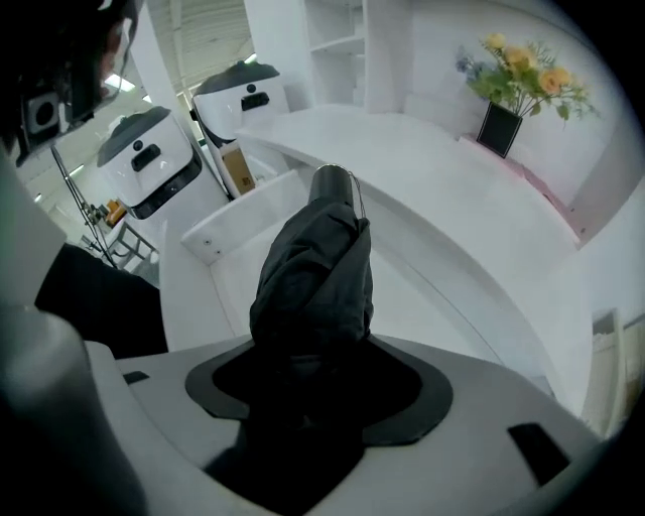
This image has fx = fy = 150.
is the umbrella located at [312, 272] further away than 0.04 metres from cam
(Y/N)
Y.
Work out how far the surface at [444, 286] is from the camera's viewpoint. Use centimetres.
16.3 centimetres from the camera.
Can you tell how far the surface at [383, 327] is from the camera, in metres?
Depth: 0.191 metres.
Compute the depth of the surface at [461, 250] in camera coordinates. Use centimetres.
Around 10.1 centimetres.
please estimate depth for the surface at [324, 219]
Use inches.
3.8 inches or so.
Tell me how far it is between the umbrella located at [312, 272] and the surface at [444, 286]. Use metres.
About 0.183 metres, straight-line.
